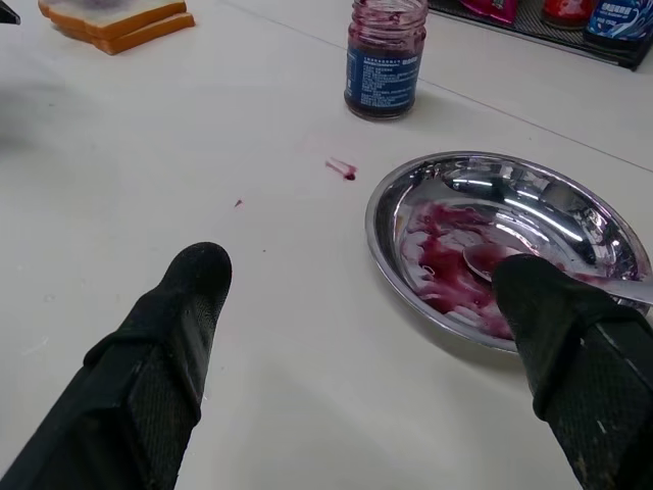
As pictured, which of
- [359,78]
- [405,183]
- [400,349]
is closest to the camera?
[400,349]

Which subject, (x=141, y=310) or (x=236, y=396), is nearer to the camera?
(x=141, y=310)

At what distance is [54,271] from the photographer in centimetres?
21.4

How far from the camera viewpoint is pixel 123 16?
1.319ft

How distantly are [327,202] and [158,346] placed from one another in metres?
0.196

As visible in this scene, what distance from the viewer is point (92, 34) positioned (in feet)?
1.309

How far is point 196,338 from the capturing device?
0.264 feet

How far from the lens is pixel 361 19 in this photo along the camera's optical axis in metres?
0.273

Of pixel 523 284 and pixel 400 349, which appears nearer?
pixel 523 284

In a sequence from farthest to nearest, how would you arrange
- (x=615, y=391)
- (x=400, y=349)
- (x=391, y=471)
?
(x=400, y=349)
(x=391, y=471)
(x=615, y=391)

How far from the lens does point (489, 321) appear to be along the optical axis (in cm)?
19.3

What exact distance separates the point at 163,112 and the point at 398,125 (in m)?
0.188

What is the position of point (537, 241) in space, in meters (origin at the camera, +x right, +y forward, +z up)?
(0.124, 0.228, 0.003)

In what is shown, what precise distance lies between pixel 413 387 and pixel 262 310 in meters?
0.079

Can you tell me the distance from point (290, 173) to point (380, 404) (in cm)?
16.3

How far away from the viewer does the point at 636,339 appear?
6.3 cm

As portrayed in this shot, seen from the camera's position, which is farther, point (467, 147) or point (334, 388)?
point (467, 147)

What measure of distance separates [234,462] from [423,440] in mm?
74

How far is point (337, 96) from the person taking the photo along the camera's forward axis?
13.58 inches

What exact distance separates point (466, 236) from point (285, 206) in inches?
4.33

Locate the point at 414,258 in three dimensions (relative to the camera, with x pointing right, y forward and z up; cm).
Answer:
(5.1, 21.9, -0.7)

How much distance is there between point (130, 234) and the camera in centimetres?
22.9

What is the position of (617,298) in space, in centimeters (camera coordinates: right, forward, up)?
(13.6, 18.2, -2.4)
